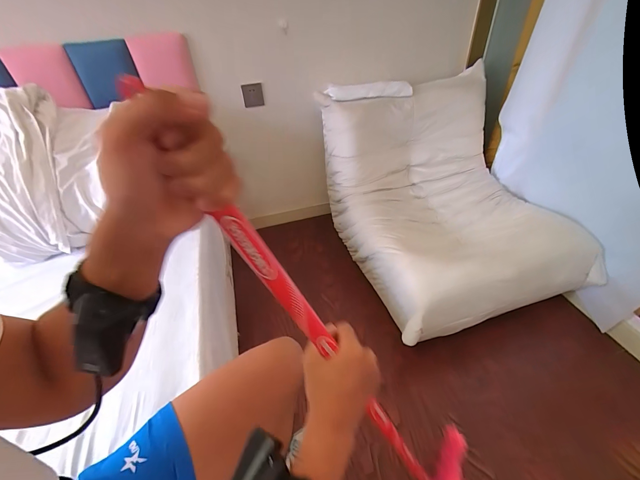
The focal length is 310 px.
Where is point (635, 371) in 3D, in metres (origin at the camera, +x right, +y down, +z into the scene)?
(1.072, 0.448, 1.041)

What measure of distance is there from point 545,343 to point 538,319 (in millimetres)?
93

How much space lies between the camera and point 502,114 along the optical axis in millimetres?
1409

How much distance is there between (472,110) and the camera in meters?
1.473

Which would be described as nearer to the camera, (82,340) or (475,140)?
(82,340)

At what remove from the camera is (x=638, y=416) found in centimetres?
95.6

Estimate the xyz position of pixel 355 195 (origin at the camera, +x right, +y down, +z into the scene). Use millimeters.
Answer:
(165, -207, 1416)

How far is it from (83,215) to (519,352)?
1537 mm

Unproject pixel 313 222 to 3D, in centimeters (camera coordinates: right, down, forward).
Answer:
(-4.0, -10.8, 186.6)

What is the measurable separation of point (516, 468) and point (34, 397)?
1096mm

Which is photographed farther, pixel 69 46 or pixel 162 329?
pixel 69 46

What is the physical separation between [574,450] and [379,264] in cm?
78.3

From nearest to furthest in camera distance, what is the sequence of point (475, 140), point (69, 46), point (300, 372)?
point (300, 372) < point (69, 46) < point (475, 140)

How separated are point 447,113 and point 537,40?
398 millimetres

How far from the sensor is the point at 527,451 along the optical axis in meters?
0.883

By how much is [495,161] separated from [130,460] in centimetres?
173.6

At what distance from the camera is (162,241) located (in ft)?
0.742

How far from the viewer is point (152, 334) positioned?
2.258ft

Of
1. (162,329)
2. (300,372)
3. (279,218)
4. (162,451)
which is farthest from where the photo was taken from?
(279,218)

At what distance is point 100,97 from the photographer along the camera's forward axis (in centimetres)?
121.7

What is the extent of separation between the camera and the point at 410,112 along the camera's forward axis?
1402 millimetres

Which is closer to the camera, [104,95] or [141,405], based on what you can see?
[141,405]

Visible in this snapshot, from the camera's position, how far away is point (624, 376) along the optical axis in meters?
1.036
